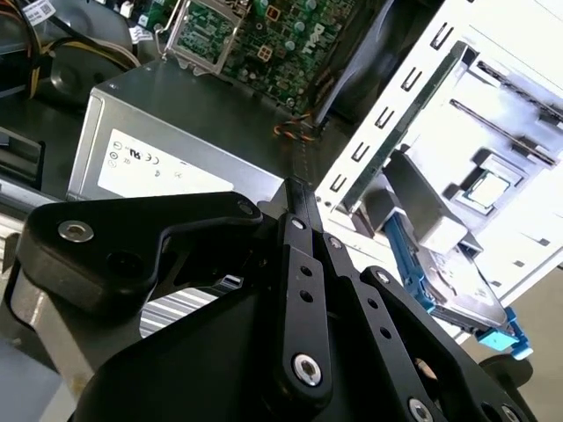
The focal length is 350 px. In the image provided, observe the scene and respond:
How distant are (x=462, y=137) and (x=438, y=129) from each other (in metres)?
0.03

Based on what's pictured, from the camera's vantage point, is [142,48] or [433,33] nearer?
[433,33]

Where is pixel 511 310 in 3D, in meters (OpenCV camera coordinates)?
(0.213, 0.093, 0.318)

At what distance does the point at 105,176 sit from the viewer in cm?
22.0

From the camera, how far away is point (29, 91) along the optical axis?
0.30 meters

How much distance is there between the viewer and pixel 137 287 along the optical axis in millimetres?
66

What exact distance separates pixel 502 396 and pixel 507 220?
402mm

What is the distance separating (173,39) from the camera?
11.25 inches

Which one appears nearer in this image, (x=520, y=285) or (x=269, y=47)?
(x=269, y=47)

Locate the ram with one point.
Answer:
(409,119)

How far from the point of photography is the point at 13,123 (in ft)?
0.95

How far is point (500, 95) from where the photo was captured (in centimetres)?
33.4

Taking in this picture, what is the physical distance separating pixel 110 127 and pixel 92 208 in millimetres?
145

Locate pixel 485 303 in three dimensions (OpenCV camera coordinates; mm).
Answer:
(185, 85, 312)

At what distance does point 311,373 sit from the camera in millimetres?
62

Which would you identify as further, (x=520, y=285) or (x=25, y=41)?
(x=520, y=285)

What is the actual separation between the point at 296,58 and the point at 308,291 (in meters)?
0.28

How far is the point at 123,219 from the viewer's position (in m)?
0.08
